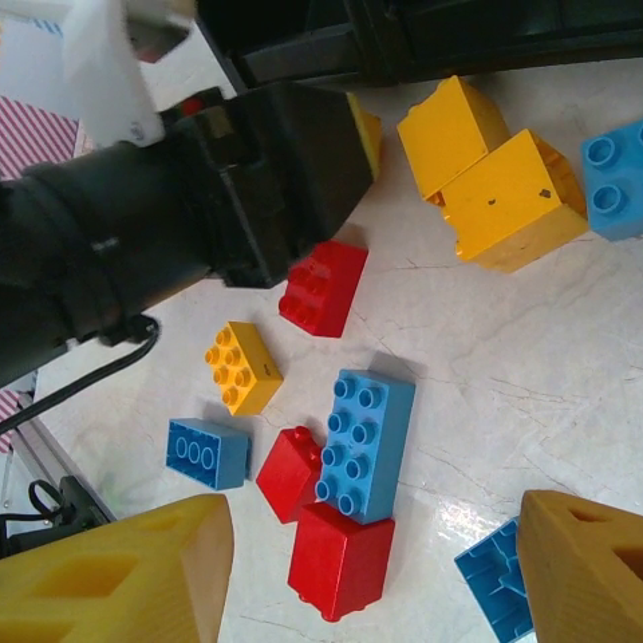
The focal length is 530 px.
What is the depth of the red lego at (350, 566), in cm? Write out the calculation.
Physical size ≈ 4.3 cm
Edges: (292, 555), (385, 573)
Size in the image = √((385 - 292)² + (573 - 555)²) = 95 px
Distance from the camera = focal length × physical size / size in the image = 530 × 4.3 / 95 = 24.0 cm
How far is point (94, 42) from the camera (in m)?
0.16
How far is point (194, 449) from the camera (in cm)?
33.2
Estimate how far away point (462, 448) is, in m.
0.22
